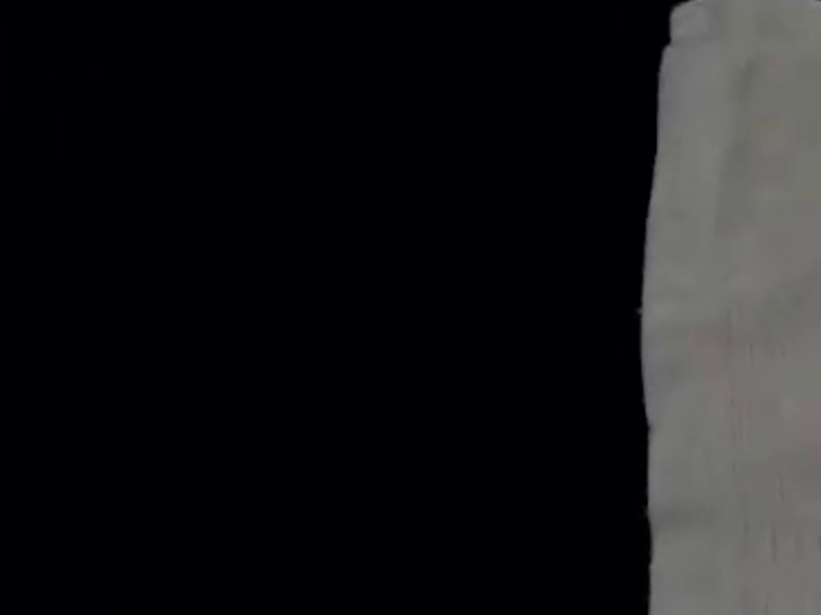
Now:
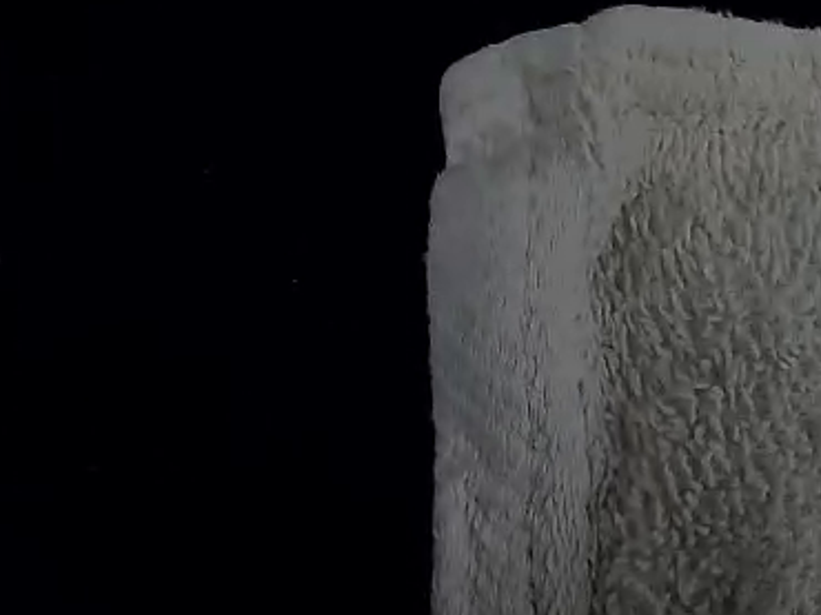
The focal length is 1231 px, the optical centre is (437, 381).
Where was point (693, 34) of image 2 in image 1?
[783, 3]
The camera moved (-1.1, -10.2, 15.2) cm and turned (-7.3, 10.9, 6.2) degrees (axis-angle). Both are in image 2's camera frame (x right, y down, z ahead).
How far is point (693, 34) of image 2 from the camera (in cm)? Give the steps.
Same point in image 1: (783, 3)
Lens distortion: too large to triangulate
Depth by eye ~ 14.8 cm
